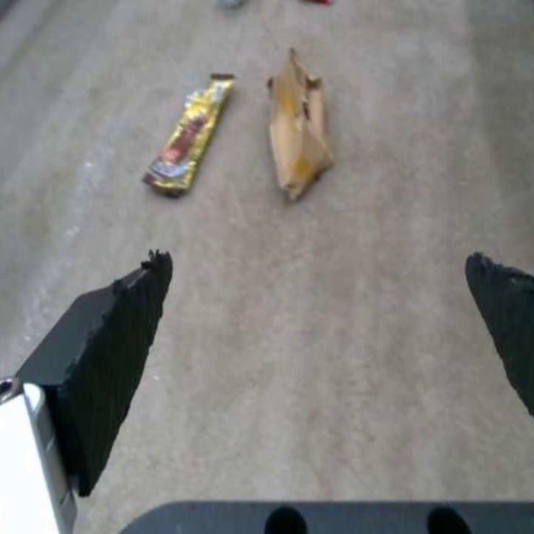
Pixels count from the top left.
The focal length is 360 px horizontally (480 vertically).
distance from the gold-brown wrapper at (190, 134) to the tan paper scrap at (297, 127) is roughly 206 millimetres
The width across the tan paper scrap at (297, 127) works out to 91 millimetres.
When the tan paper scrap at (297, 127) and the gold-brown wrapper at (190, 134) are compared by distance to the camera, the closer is the tan paper scrap.
